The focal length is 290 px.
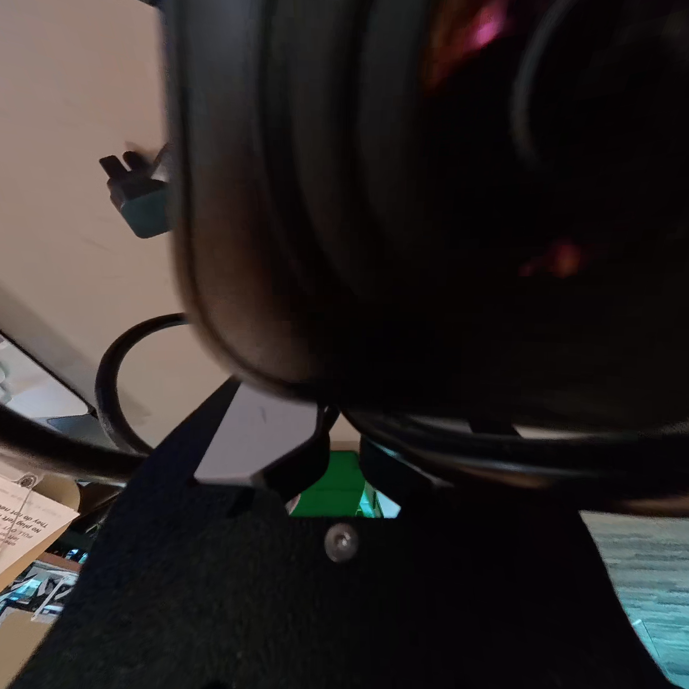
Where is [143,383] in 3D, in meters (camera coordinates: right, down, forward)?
(-0.227, 0.043, 0.325)

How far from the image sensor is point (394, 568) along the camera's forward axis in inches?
1.81

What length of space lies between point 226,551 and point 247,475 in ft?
0.053

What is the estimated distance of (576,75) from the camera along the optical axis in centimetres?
2.7

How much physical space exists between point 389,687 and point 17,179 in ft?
1.019

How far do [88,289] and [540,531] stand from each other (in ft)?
1.082

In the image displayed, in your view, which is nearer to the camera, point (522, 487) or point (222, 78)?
point (222, 78)

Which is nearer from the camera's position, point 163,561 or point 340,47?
point 340,47

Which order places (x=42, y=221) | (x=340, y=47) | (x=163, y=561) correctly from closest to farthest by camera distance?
1. (x=340, y=47)
2. (x=163, y=561)
3. (x=42, y=221)

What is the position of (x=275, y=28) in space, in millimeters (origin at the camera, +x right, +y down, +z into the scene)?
(-6, -29, 27)

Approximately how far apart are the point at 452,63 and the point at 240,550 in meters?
0.070

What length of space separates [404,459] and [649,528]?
3.146 m

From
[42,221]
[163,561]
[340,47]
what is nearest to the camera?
[340,47]

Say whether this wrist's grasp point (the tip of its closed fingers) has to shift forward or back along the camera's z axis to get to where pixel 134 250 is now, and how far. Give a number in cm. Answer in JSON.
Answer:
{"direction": "forward", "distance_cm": 7.4}

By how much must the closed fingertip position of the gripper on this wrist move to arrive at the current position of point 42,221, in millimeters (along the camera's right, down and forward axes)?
(-218, -78, 67)

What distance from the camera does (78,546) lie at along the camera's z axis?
136.1cm

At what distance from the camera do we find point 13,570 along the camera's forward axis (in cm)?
27.7

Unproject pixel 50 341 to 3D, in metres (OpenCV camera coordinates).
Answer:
(-0.302, -0.003, 0.296)

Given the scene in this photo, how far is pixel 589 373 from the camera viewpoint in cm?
3.2

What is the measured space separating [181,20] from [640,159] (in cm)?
5.5

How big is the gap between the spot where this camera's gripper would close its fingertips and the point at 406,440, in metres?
0.088

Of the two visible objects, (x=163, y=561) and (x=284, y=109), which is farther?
(x=163, y=561)

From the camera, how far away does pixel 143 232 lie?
0.539 ft

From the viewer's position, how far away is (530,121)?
0.090ft

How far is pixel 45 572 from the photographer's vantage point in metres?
1.355

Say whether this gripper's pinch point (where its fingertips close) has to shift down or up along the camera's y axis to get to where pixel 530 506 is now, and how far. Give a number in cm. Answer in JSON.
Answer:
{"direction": "down", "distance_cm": 4.3}

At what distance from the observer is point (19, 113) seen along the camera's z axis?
0.546 feet
